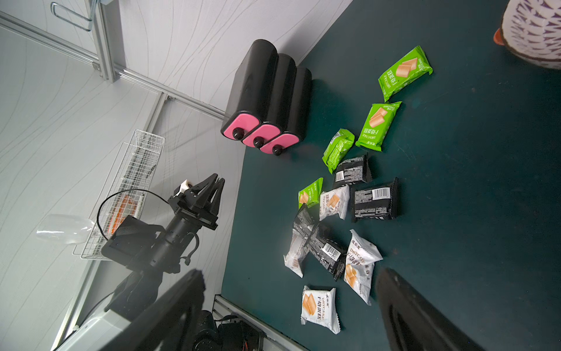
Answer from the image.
Q1. Check whether the black packet seen at 375,201 sits less than 0.14 m away from the jaw tips. Return a boolean.
A1. False

